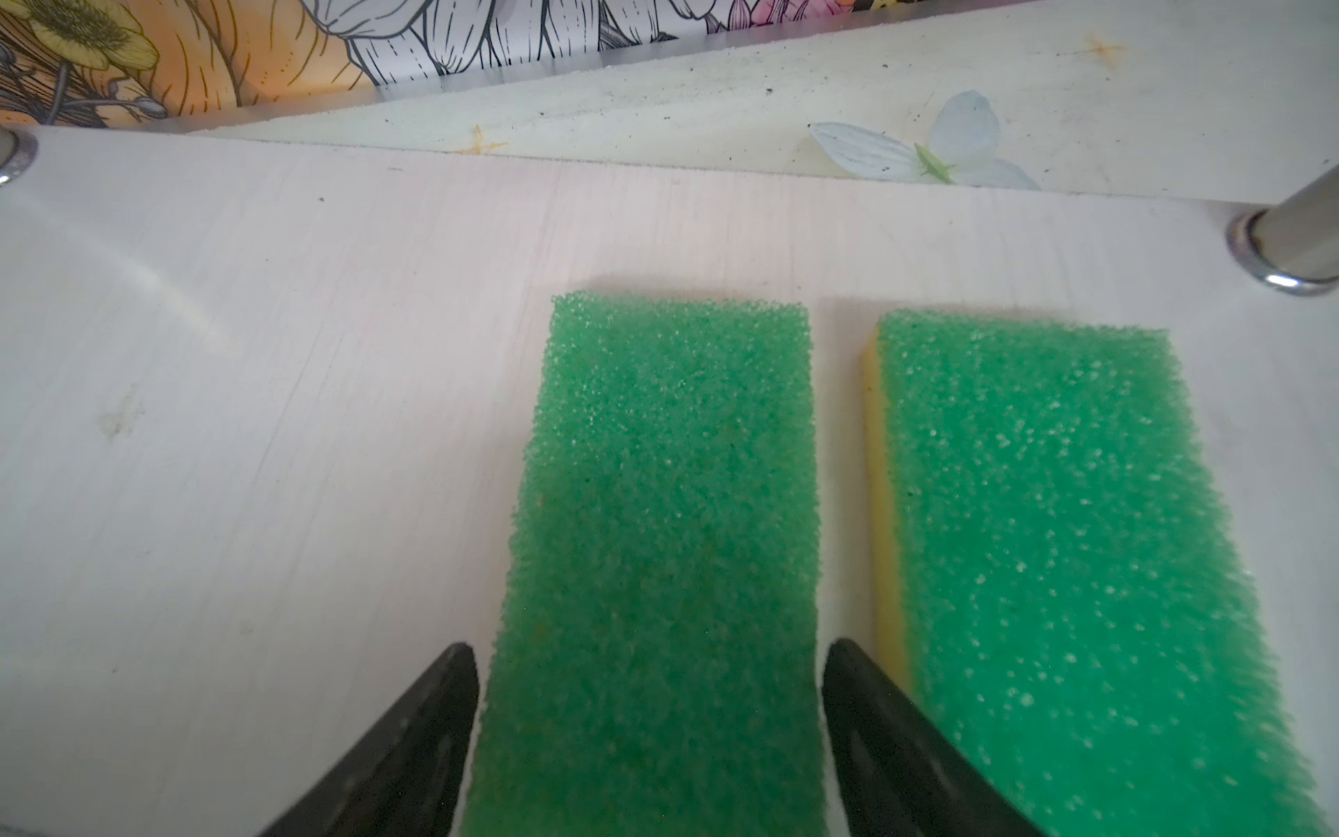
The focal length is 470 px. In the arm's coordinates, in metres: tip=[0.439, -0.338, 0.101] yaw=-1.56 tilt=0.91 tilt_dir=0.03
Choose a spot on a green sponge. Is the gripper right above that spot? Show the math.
Green sponge: pixel (648, 727)
Going straight down, the gripper lands at: (649, 675)
Offset right in the picture ~ 0.000 m
Offset up in the picture ~ -0.008 m
Picture right, in the arm's axes = (cos(yaw), sin(yaw)) = (cos(-1.56), sin(-1.56)) = (0.011, -1.000)
Picture up, in the arm's axes = (-sin(yaw), cos(yaw)) = (1.000, 0.011)
Move = offset right * picture right + offset up * picture up = 0.000 * (0.011, -1.000) + (-0.008) * (1.000, 0.011) = (-0.008, 0.000) m
Goal = tip + move = (0.439, -0.338) + (-0.008, 0.000) = (0.431, -0.338) m
Length of the move = sqrt((-0.008)**2 + 0.000**2) = 0.008 m
Lined up (within 0.02 m)? 0.008 < 0.02, so yes
